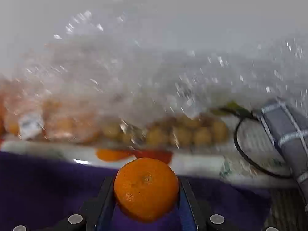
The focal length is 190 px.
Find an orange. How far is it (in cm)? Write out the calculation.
Position in the image: (146, 189)
Edges: (119, 206), (173, 171)
Size in pixels = sqrt((173 - 119)^2 + (206 - 171)^2) = 64 px
True size: about 3.7 cm
Distance = focal length * true size / size in pixels = 190 * 3.7 / 64 = 11.0 cm
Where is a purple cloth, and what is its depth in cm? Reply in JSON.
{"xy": [25, 187], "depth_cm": 19.4}
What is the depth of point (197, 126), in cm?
21.9
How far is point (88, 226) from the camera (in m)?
0.073
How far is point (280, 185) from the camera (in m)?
0.155
